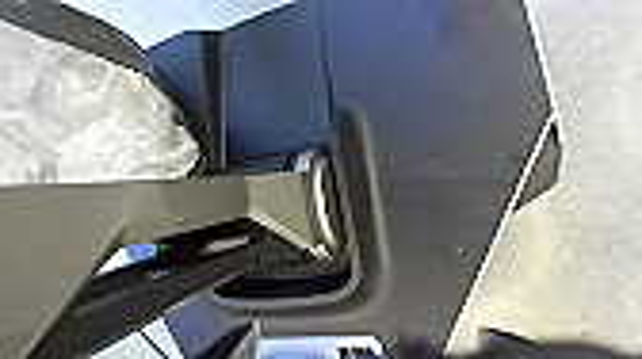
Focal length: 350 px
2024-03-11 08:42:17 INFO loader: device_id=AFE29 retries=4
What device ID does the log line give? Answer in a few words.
AFE29
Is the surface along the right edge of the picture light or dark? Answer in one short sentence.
It is light, a pale grey.
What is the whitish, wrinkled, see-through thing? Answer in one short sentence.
It looks like crumpled clear plastic, perhaps a bag.
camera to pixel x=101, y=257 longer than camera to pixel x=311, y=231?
no
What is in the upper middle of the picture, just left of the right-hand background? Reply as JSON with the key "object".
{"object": "large dark blue-grey panel"}
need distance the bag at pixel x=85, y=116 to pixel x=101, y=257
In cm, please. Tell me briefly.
20.6 centimeters or so.
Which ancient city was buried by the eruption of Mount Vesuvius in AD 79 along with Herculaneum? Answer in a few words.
Pompeii
